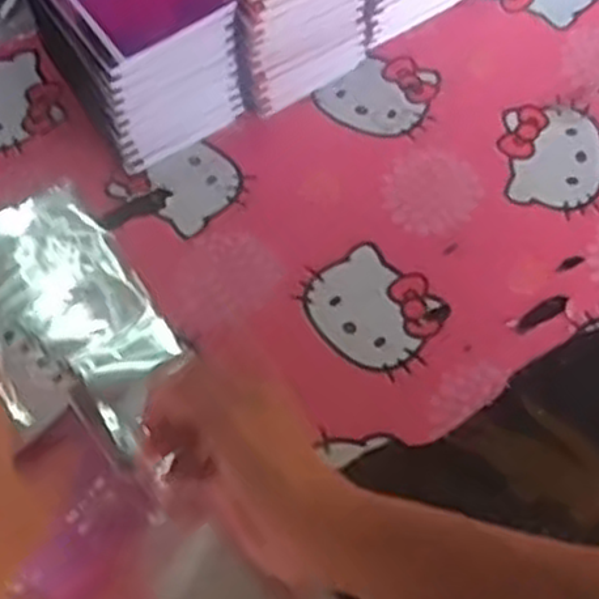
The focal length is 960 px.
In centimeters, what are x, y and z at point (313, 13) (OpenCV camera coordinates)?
(0.9, -18.5, 60.6)

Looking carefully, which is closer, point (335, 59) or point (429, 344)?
point (429, 344)

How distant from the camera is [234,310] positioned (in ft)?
1.985

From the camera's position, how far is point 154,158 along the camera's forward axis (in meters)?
0.651

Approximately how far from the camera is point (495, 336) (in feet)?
1.970

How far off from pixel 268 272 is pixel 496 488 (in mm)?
190

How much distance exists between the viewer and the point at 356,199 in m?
0.640

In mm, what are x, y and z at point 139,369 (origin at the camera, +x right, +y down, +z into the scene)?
(-97, 42, 580)

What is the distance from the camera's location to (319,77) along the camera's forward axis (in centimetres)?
67.0

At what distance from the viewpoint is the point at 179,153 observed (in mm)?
653

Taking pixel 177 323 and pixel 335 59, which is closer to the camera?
pixel 177 323

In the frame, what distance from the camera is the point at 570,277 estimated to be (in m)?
0.616

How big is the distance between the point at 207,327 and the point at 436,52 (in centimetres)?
26.9

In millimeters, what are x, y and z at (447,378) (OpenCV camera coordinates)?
(90, 47, 590)

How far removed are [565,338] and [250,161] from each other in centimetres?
23.6

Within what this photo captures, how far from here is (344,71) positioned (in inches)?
26.65

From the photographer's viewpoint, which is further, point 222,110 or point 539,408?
point 222,110

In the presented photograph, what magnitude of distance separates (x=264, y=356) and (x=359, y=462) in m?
0.085

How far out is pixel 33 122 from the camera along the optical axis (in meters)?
0.665

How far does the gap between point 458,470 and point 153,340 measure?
0.197 m

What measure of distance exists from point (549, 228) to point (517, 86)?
11.4 cm
